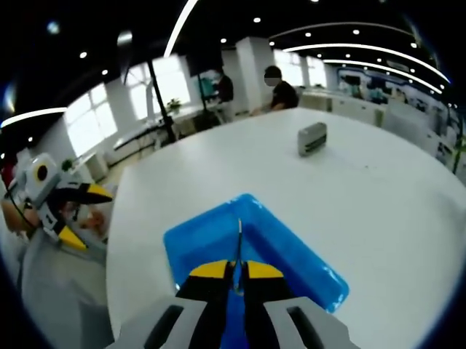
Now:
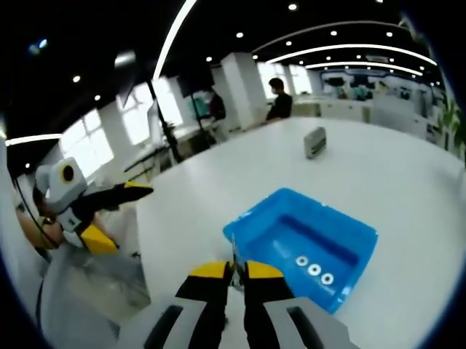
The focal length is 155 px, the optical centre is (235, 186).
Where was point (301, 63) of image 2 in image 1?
[318, 56]
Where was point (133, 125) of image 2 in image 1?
[139, 100]
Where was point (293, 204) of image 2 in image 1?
[256, 215]
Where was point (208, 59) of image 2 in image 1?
[223, 40]
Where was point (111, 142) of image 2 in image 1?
[116, 116]
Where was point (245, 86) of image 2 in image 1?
[258, 71]
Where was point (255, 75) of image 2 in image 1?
[271, 62]
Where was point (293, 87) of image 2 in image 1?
[307, 78]
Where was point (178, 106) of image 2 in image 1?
[186, 84]
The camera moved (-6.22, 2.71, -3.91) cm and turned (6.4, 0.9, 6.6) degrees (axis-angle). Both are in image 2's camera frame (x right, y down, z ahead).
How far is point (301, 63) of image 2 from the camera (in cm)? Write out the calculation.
Match in image 1: (318, 56)
Lens distortion: too large to triangulate
Depth ~ 423.8 cm
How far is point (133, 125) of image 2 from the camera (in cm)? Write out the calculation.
Match in image 1: (139, 100)
Lens distortion: too large to triangulate
Depth ~ 323.8 cm
